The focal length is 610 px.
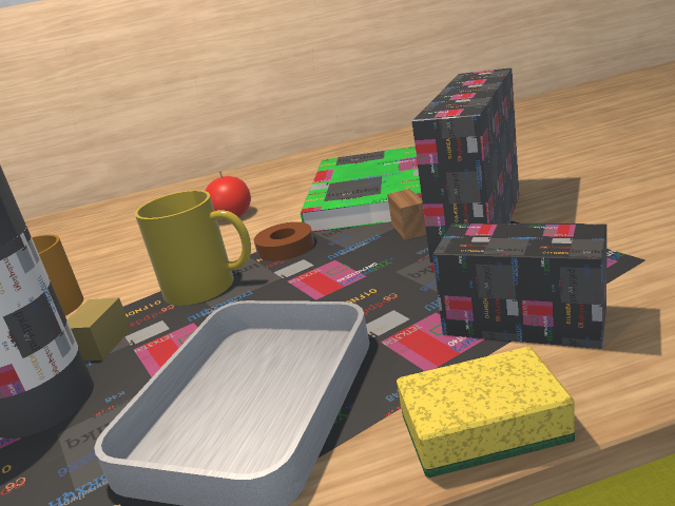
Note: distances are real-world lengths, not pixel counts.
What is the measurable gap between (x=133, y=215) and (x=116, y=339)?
419mm

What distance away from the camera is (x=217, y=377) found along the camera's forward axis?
512mm

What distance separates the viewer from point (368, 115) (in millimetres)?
1154

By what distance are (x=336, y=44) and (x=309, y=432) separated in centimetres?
85.1

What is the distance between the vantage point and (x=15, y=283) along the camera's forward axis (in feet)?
1.500

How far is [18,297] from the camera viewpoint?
0.460m

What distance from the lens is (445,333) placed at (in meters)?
0.512

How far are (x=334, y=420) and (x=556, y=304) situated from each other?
0.187 m

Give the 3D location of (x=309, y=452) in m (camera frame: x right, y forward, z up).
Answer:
(-0.018, 0.398, -0.131)

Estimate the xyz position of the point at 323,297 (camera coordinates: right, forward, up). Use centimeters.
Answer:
(-1.4, 61.3, -4.5)

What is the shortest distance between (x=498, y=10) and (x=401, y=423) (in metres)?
0.953

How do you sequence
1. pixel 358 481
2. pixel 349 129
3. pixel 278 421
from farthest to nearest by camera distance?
pixel 349 129, pixel 278 421, pixel 358 481

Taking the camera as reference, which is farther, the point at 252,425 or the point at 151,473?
the point at 252,425

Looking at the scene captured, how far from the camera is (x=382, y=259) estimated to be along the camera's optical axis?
66.7 cm

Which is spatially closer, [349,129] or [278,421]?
[278,421]

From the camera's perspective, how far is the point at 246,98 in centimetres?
108.7

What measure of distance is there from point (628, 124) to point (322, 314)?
0.662 metres

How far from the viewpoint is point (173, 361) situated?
0.499m

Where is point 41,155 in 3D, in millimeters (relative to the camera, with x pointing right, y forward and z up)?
(-507, 1039, 167)

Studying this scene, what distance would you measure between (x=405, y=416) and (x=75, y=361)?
287 mm

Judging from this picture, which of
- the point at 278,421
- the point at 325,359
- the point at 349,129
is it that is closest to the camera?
the point at 278,421

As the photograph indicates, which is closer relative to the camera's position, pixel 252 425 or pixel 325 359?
pixel 252 425

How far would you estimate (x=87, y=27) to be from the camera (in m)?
0.985
